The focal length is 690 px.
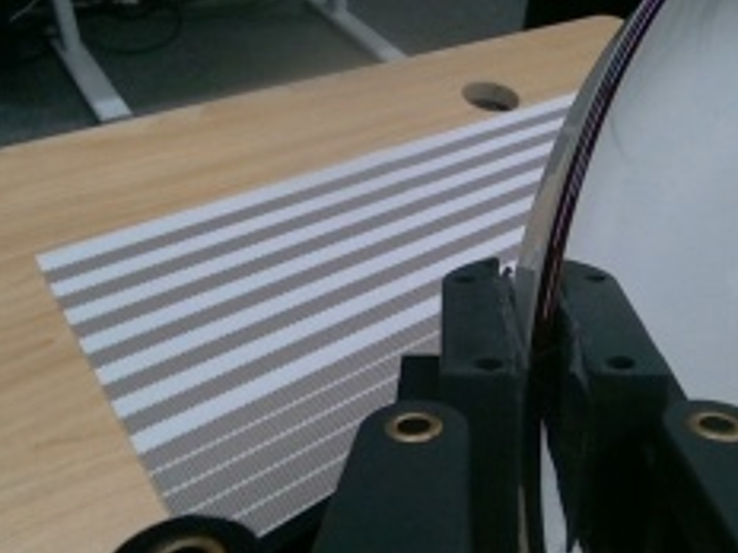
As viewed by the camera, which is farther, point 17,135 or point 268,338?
point 17,135

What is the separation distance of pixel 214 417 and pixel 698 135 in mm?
266

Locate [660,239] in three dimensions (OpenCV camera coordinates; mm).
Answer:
(61, -8, 138)

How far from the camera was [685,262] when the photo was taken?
14.4 centimetres

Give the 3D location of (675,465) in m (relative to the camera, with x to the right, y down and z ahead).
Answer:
(0.030, 0.018, 0.064)

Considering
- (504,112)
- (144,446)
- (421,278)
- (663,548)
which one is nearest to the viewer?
(663,548)

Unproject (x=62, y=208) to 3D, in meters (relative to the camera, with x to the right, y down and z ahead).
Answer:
(-0.182, -0.041, 0.440)

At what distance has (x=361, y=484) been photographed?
64 mm

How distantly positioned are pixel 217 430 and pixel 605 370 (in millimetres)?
285

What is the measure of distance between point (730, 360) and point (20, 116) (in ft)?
5.744

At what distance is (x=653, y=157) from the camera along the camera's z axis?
129 mm

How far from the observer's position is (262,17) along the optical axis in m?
2.085

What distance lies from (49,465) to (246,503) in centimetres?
8.7

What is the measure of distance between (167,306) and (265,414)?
0.090 m

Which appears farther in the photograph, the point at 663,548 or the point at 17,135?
the point at 17,135

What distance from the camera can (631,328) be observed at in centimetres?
8.2

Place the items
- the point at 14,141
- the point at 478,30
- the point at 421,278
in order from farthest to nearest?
the point at 478,30 → the point at 14,141 → the point at 421,278

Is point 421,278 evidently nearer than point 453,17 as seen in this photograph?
Yes

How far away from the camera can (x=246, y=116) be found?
528 millimetres

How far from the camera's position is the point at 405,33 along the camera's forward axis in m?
2.099

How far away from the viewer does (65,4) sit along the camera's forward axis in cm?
171.3

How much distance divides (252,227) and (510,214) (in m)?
0.169

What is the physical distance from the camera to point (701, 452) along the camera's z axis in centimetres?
6.3
